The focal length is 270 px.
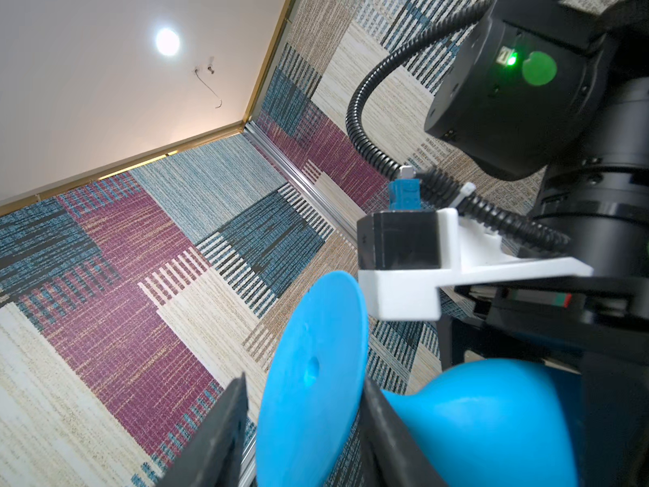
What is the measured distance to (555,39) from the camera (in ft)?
0.46

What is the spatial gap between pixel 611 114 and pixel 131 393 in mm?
591

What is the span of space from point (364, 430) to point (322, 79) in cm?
76.9

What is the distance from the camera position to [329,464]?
7.8cm

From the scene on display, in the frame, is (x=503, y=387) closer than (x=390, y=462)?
No

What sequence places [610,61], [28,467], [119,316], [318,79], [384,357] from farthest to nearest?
[384,357] > [318,79] > [119,316] > [28,467] > [610,61]

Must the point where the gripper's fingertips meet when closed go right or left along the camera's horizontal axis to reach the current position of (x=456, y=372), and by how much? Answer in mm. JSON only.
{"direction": "right", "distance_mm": 68}

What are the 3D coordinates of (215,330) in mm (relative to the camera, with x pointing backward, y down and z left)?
(-532, 161, 219)

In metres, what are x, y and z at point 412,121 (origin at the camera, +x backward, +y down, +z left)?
(-0.667, -0.275, -0.209)

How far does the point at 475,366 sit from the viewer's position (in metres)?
0.13

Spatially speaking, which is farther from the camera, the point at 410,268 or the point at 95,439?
the point at 95,439

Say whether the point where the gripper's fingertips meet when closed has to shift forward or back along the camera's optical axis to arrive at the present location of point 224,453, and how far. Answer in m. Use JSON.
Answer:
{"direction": "back", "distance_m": 0.030}

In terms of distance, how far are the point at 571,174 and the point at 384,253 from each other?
0.11 m

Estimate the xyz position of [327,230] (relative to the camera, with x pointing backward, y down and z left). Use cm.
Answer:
(-86.9, -4.1, -0.6)

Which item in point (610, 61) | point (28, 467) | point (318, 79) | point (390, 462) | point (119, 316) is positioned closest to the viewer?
point (390, 462)

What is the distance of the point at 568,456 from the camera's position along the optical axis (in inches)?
4.24

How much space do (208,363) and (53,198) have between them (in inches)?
16.00

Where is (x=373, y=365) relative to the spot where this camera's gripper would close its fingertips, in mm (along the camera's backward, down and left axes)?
(-634, 245, -133)

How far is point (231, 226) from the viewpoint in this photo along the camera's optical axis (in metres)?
0.67

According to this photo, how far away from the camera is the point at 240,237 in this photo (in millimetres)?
666

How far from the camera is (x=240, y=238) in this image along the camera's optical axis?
668 mm

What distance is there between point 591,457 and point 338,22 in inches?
29.85

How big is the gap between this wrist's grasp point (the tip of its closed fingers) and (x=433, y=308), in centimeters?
6.3

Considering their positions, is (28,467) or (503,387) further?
(28,467)

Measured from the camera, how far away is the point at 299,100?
763mm

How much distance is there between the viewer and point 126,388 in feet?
1.35

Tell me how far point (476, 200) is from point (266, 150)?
0.83 meters
